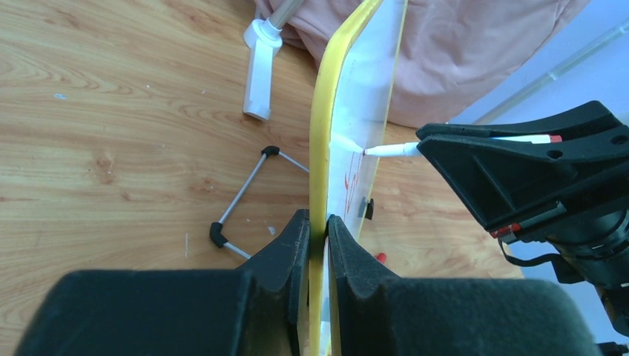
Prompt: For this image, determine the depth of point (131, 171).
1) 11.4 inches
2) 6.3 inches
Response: 1

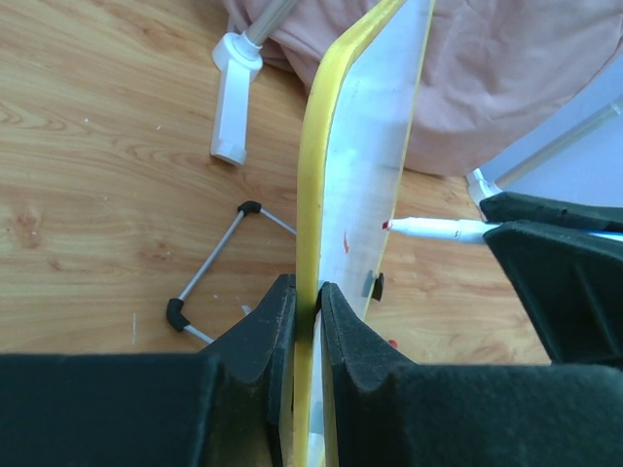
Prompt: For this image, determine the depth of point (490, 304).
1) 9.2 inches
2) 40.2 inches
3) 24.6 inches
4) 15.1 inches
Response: 3

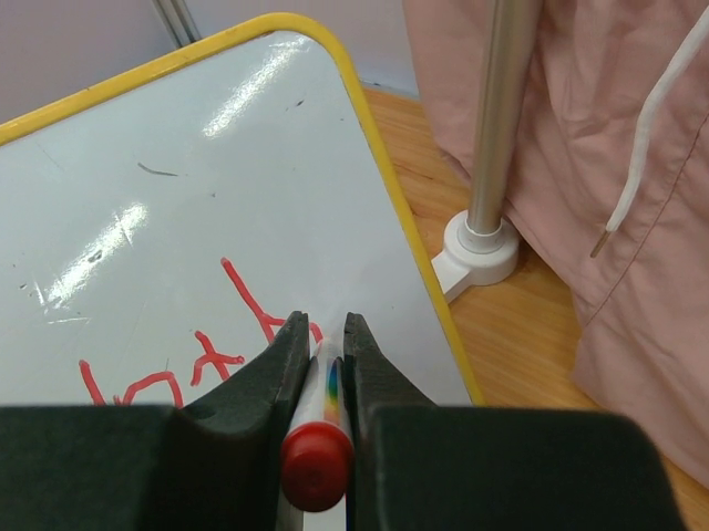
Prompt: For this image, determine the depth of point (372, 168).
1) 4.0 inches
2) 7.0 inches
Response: 2

